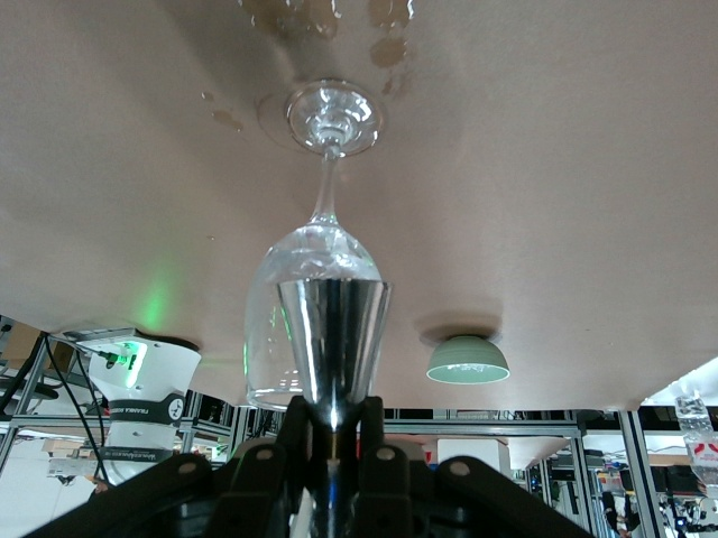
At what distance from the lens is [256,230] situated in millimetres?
446

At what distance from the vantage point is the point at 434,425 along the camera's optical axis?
1.953 m

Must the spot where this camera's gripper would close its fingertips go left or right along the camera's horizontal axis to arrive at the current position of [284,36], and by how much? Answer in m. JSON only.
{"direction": "left", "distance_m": 0.035}

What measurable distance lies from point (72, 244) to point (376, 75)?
41.2 cm

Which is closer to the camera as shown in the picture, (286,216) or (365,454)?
(365,454)

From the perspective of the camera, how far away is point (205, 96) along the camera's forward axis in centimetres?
29.4

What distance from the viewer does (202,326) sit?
0.729 m

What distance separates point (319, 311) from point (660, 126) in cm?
29.9

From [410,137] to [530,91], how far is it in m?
0.086

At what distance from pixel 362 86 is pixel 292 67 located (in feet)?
0.152

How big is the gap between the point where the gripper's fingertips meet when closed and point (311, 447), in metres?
0.026

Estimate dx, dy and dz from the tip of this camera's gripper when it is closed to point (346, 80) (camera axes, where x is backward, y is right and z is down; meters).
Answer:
(-0.113, 0.000, -0.186)

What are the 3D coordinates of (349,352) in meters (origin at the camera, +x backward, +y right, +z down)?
(-0.135, -0.004, 0.024)

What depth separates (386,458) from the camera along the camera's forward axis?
116 mm

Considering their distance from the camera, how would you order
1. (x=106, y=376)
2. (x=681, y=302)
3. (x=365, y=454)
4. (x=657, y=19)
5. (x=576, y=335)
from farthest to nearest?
(x=106, y=376) → (x=576, y=335) → (x=681, y=302) → (x=657, y=19) → (x=365, y=454)

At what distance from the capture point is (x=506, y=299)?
57.9 centimetres

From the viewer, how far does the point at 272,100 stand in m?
0.295

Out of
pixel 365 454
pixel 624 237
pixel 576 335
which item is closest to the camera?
pixel 365 454

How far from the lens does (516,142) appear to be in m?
0.321

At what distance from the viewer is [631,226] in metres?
0.411

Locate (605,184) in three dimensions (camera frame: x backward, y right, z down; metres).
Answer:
(-0.357, 0.201, -0.074)

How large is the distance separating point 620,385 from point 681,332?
372 mm

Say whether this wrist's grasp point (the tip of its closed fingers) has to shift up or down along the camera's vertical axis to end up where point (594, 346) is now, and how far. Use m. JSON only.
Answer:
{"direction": "down", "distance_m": 0.063}

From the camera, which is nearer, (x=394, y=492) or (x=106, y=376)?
(x=394, y=492)

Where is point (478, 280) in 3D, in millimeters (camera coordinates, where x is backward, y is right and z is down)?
(-530, 141, 9)

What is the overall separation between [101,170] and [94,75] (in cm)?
10.9

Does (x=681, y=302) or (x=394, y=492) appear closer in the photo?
(x=394, y=492)
